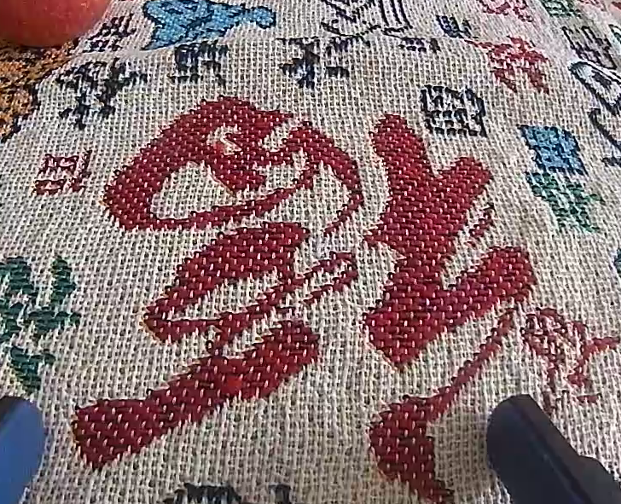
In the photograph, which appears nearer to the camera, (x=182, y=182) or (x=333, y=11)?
(x=182, y=182)

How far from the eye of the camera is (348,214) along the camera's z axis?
0.143 meters

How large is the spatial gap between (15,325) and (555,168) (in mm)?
170

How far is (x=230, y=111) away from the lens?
165 mm

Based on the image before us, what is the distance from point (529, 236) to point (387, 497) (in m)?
0.084

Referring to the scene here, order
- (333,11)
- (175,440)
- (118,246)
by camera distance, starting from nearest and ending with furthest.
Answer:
(175,440) < (118,246) < (333,11)

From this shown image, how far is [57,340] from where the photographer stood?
0.115 m

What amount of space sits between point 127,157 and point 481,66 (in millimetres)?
125

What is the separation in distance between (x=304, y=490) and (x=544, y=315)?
0.076 meters

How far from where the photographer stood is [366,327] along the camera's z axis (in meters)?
0.124

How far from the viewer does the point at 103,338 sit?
11.6 cm

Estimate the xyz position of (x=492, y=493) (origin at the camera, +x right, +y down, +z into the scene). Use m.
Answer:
(0.040, 0.052, 0.101)

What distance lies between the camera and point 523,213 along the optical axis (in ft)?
0.486

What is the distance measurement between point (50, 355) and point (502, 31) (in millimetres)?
218

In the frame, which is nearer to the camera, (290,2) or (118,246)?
(118,246)

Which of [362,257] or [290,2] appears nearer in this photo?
[362,257]

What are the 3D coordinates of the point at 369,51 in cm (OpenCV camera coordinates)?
(2.1, -6.9, 17.2)

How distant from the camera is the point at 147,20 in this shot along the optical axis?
0.657 ft

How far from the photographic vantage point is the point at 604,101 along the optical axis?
17.4cm

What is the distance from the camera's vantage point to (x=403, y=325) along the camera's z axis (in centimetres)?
12.4

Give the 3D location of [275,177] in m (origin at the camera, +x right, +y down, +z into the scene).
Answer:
(-0.010, -0.021, 0.149)

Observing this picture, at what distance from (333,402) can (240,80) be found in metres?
0.110

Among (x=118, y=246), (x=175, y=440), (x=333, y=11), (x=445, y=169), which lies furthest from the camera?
(x=333, y=11)
